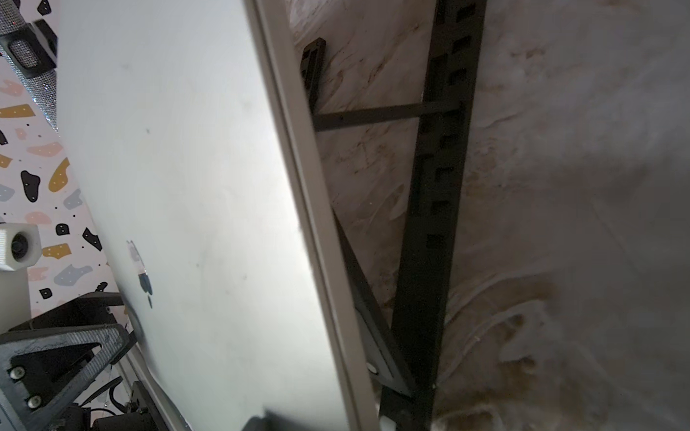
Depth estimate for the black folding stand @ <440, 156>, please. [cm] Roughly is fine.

18 cm or so.

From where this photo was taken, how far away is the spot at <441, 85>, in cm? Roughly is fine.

Around 19 cm.

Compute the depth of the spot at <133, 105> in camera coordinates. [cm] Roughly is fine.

About 10 cm from the camera.

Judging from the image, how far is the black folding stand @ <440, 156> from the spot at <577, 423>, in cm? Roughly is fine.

Somewhere around 12 cm.

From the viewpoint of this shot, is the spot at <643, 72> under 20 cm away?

Yes.

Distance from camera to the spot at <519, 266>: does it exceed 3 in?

Yes.

